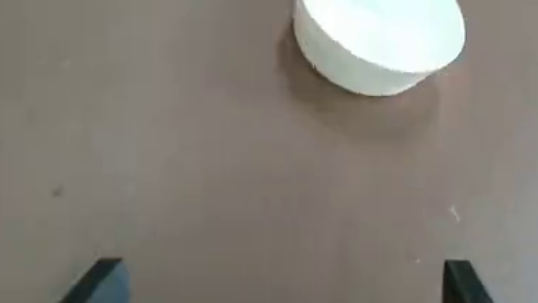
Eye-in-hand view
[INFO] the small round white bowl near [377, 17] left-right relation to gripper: Right
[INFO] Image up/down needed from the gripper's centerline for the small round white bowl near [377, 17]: Up
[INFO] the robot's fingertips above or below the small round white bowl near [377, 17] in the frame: Below
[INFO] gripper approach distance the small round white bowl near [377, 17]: 10.0 inches
